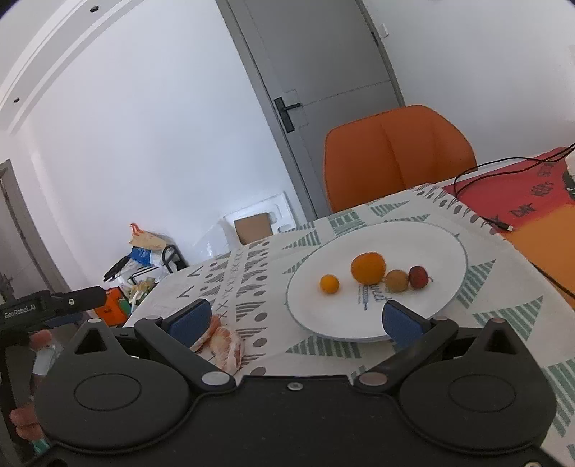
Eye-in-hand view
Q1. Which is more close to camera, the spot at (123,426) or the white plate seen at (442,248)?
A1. The spot at (123,426) is closest.

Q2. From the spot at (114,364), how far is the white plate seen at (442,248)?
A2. About 0.32 m apart.

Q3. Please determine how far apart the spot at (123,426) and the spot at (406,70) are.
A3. Roughly 1.71 m.

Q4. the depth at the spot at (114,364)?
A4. Depth: 0.05 m.

